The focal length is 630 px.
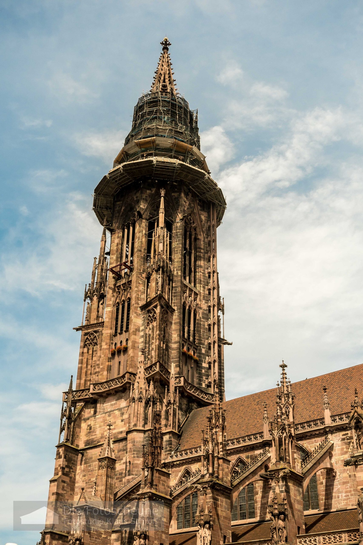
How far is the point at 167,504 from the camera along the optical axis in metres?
28.3

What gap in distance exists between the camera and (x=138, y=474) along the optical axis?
3422cm

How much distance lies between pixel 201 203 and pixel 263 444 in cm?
2276

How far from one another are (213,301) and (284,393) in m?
18.8

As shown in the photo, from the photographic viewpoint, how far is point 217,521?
2561cm

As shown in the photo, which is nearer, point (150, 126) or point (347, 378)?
point (347, 378)

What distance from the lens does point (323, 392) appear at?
3262cm

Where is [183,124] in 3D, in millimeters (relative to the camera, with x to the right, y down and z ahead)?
(197, -12466, 52781)

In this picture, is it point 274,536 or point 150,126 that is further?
point 150,126

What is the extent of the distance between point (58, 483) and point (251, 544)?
50.1ft

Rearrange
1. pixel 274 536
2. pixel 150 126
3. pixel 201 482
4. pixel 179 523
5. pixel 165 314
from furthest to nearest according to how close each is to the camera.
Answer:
pixel 150 126 → pixel 165 314 → pixel 179 523 → pixel 201 482 → pixel 274 536

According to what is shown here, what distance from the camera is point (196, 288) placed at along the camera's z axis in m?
45.4

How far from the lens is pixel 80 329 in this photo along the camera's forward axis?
146 ft

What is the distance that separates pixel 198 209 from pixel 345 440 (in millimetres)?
24133

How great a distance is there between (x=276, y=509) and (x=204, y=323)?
22.5 meters

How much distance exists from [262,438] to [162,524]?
7.07 m

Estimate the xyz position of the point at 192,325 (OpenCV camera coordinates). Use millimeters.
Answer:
(766, 3678, 43344)

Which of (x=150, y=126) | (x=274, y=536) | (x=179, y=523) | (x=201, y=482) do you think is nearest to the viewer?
(x=274, y=536)

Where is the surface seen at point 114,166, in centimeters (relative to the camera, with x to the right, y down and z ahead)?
(-543, -856, 5072)

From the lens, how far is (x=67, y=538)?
3400 cm

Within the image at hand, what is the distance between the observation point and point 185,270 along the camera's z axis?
45.3m

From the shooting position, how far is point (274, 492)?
75.7 ft

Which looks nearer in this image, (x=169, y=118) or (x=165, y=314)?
(x=165, y=314)
